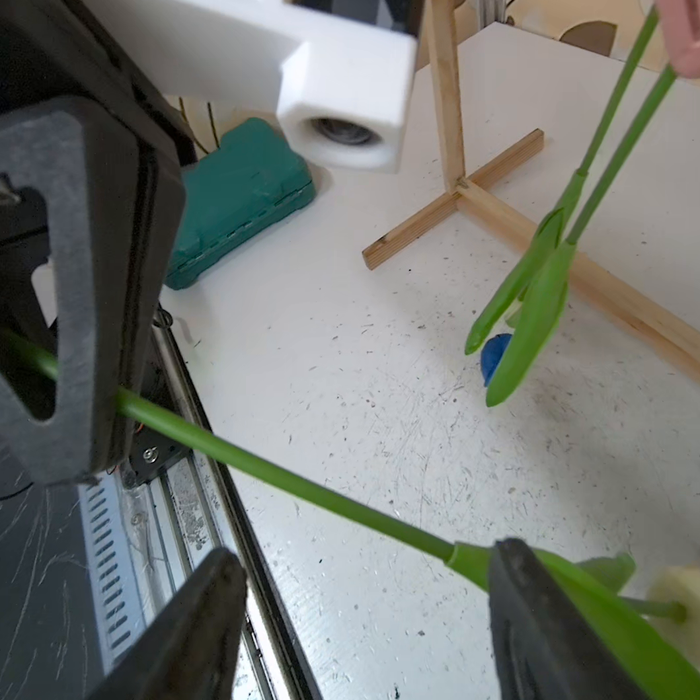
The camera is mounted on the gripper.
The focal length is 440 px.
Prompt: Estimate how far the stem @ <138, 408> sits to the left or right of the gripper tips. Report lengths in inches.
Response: 2.2 in left.

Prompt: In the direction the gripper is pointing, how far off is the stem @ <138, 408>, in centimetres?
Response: 2.8 cm.

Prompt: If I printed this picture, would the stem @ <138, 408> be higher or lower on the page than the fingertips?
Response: Higher.

